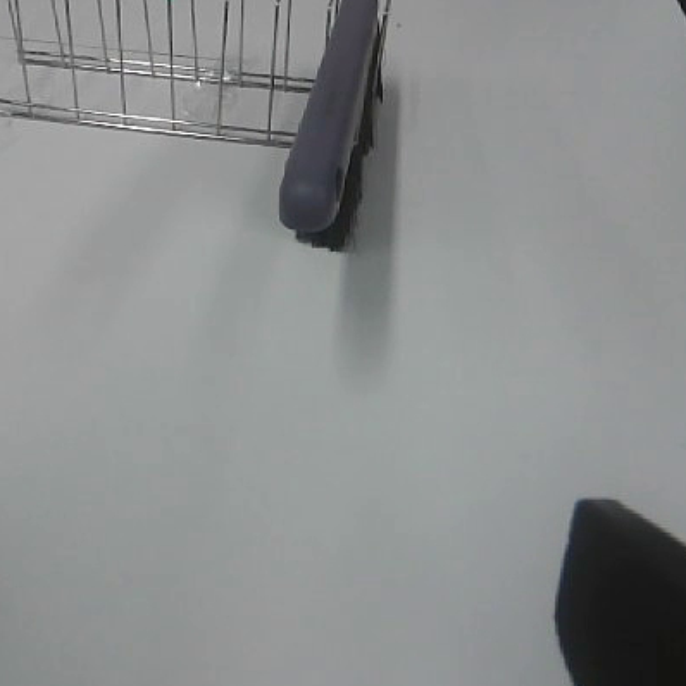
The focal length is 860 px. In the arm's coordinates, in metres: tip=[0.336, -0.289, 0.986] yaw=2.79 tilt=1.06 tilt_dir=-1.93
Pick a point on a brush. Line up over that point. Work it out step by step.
Brush: pixel (331, 109)
Where the gripper would land: below the picture
Offset right in the picture ~ 0.042 m
Offset up in the picture ~ 0.326 m
Picture right, in the arm's axes = (cos(yaw), sin(yaw)) = (cos(2.79), sin(2.79)) = (-0.939, 0.344)
Picture up, in the arm's axes = (-sin(yaw), cos(yaw)) = (-0.344, -0.939)
Move = offset right * picture right + offset up * picture up = 0.042 * (-0.939, 0.344) + 0.326 * (-0.344, -0.939) = (-0.152, -0.292) m
Goal = tip + move = (0.336, -0.289) + (-0.152, -0.292) = (0.184, -0.581) m
Distance to move = sqrt((-0.152)**2 + (-0.292)**2) = 0.329 m
Lined up to begin with (within 0.02 m)? 0.329 >= 0.02, so no
